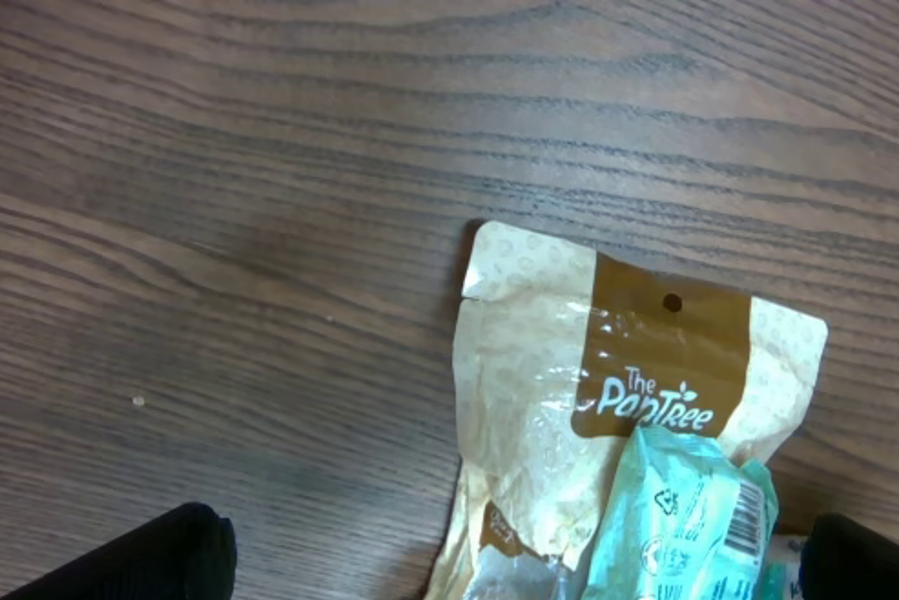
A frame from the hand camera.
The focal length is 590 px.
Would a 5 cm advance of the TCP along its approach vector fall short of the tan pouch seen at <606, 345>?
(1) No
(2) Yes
2
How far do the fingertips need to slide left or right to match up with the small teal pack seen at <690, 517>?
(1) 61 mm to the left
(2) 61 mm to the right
2
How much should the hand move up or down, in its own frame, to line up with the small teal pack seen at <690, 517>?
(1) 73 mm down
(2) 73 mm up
1
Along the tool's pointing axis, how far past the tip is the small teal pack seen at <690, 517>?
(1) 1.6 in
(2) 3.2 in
2
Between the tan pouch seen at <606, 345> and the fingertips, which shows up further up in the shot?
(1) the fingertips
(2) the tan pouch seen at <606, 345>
2
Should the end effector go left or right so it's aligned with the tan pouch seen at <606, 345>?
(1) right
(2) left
1
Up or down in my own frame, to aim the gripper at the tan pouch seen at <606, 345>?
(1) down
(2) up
1
